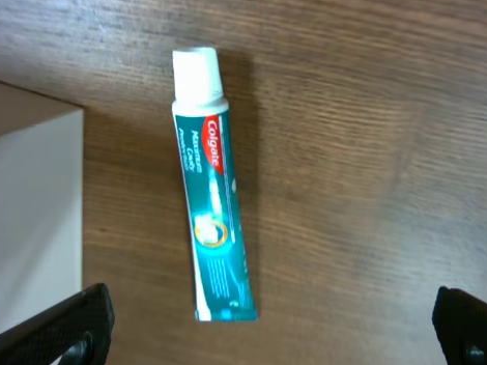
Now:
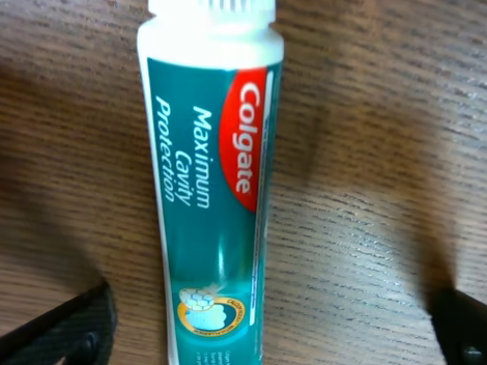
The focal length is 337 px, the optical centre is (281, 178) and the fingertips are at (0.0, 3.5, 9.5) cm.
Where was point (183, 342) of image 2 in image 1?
[199, 252]
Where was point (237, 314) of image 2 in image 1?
[224, 233]
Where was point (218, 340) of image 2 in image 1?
[216, 249]
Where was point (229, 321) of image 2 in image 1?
[220, 237]
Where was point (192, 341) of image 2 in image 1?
[203, 251]
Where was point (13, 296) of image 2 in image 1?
[115, 240]
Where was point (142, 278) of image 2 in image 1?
[180, 225]
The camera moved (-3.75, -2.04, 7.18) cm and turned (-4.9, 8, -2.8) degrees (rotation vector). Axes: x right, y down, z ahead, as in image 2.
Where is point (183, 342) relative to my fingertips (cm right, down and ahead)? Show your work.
Match in image 1: (199, 252)
Lens distortion: small
Without the rotation = (199, 252) rotated by (4.9, -8, 2.8) degrees = (146, 220)
Shift in y = 220 - 342 = -122 px
Pixels from centre = 220 - 178 = 42 px
Depth = (focal length · move down - pixels from centre · move ahead) / shift = (337 · (-2.04) - 42 · 7.18) / (-122) = (-687.48 - 301.56) / (-122) = -989.04 / (-122) = 8.1 cm
Right of the camera = (x - centre x) · depth / focal length = (183 - 281) · 8.1 / 337 = -2.4 cm
Down from the camera = (y - centre y) · depth / focal length = (342 - 178) · 8.1 / 337 = 3.9 cm
From the fingertips = (right, down, depth) - fingertips = (-2.4, 3.9, 8.1) - (0.0, 3.5, 9.5) = (-2.4, 0.4, -1.4) cm
If I closed now, would that point be between the fingertips? maybe
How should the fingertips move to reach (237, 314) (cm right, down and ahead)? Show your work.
Match in image 1: (224, 233)
Lens distortion: small
Without the rotation = (224, 233) rotated by (4.9, -8, 2.8) degrees = (173, 201)
Shift in y = 201 - 314 = -113 px
Pixels from centre = 201 - 178 = 23 px
Depth = (focal length · move down - pixels from centre · move ahead) / shift = (337 · (-2.04) - 23 · 7.18) / (-113) = (-687.48 - 165.14) / (-113) = -852.62 / (-113) = 7.5 cm
Right of the camera = (x - centre x) · depth / focal length = (237 - 281) · 7.5 / 337 = -1.0 cm
Down from the camera = (y - centre y) · depth / focal length = (314 - 178) · 7.5 / 337 = 3.0 cm
From the fingertips = (right, down, depth) - fingertips = (-1.0, 3.0, 7.5) - (0.0, 3.5, 9.5) = (-1.0, -0.5, -2.0) cm
If I closed now, would that point be between the fingertips? maybe
